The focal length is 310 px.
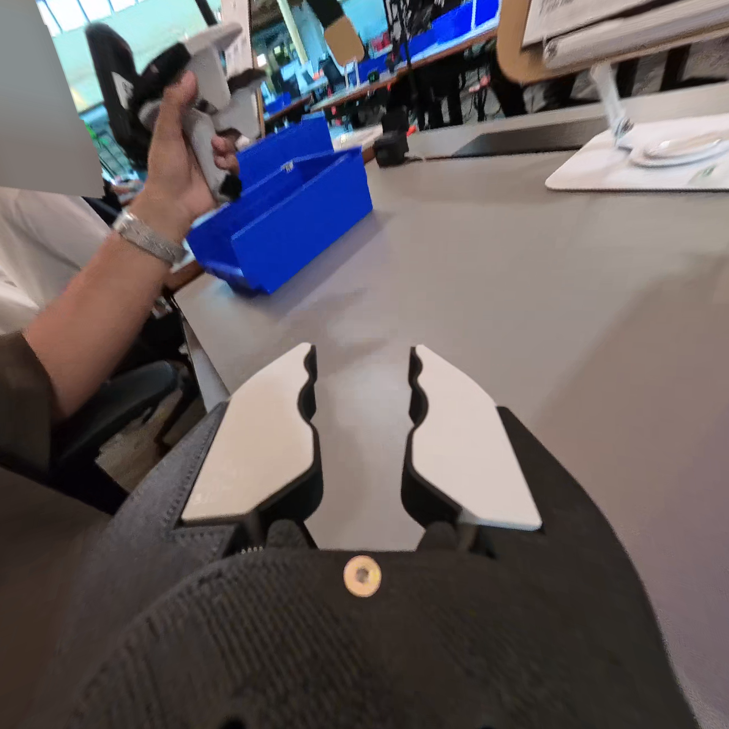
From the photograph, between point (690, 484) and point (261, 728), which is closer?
point (261, 728)

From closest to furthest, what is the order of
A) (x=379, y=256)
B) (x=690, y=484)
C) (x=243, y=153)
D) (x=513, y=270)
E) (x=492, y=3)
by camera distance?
(x=690, y=484), (x=513, y=270), (x=379, y=256), (x=243, y=153), (x=492, y=3)

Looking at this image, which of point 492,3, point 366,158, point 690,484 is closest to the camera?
point 690,484

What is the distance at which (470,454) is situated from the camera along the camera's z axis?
78 millimetres

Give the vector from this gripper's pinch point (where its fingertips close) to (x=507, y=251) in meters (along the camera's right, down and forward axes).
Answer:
(0.163, -0.122, 0.201)

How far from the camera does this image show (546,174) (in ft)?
1.403

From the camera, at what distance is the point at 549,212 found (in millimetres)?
367

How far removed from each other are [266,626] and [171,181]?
423mm

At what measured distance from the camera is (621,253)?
0.927 ft

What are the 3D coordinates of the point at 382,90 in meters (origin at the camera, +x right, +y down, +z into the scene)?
(0.132, -1.954, 2.185)

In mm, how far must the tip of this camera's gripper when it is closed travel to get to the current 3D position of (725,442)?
203

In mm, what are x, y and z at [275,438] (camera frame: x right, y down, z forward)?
(-24, 20, 81)

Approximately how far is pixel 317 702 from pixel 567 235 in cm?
40.8

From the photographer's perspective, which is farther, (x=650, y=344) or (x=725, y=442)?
(x=650, y=344)

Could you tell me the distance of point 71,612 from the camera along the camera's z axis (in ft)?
0.160

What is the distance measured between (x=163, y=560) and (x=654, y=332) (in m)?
0.302

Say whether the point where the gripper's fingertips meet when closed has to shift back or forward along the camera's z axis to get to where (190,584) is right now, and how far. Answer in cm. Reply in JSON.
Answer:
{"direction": "back", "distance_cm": 9.7}

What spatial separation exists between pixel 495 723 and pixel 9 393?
0.437 metres

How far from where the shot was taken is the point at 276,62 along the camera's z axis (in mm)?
4752

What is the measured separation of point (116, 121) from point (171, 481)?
45.6 cm

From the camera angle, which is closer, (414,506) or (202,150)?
(414,506)

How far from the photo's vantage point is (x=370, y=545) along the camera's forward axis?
19.6 cm

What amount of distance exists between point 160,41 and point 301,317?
6465mm

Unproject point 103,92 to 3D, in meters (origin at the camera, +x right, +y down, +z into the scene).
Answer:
(-0.280, -0.291, 0.328)

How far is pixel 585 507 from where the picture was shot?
0.066m

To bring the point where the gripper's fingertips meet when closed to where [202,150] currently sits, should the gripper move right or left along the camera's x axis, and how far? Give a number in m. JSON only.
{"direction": "left", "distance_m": 0.180}

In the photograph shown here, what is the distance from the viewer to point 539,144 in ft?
1.640
